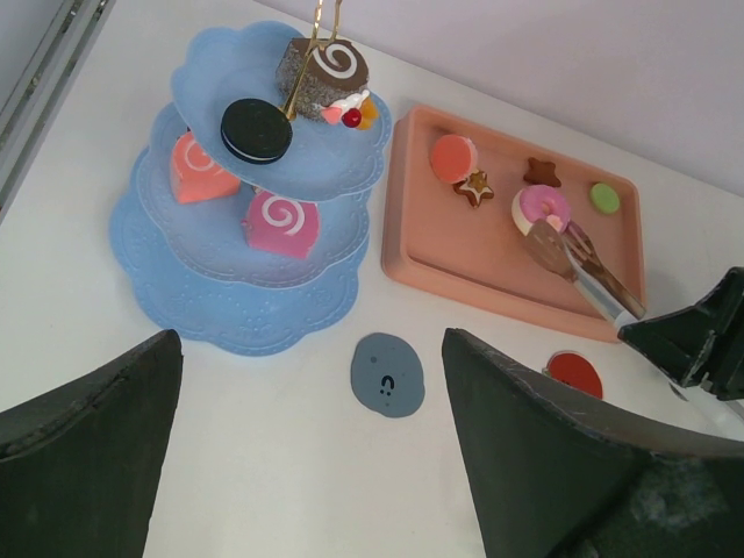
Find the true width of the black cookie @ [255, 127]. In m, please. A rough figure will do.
0.05 m
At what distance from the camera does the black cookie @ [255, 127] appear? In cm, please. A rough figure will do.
32 cm
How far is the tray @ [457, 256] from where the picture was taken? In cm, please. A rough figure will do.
58 cm
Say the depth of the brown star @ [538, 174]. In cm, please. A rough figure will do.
65 cm
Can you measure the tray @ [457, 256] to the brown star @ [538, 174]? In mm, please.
181 mm
